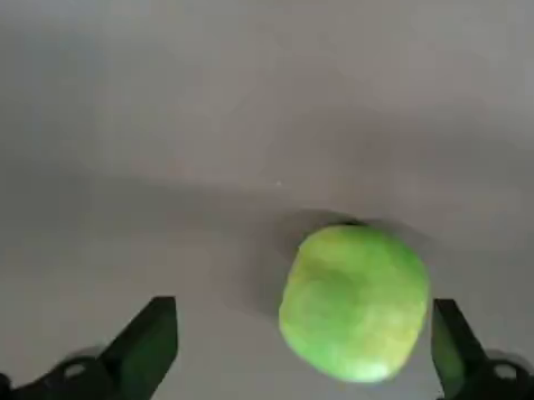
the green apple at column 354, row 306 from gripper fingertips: 5.4 cm
